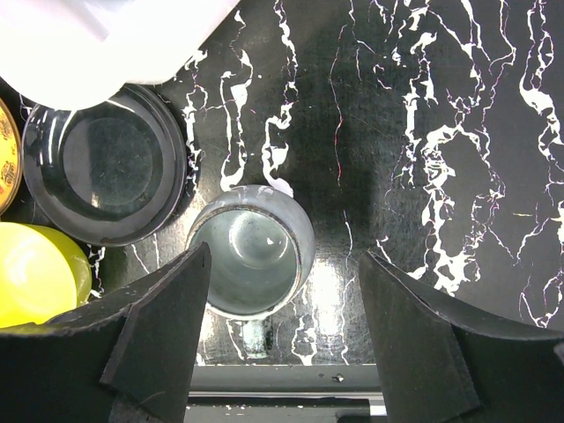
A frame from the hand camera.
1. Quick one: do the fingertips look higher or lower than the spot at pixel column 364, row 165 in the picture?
Lower
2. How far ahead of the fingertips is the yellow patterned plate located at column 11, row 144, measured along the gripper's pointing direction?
0.167 m
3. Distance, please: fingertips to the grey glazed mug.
0.164 m
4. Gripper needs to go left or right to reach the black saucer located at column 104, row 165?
Left
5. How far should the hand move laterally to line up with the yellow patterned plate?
Left by 0.246 m
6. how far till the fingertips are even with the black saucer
0.158 m
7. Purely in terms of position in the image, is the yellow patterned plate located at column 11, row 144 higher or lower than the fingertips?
Higher
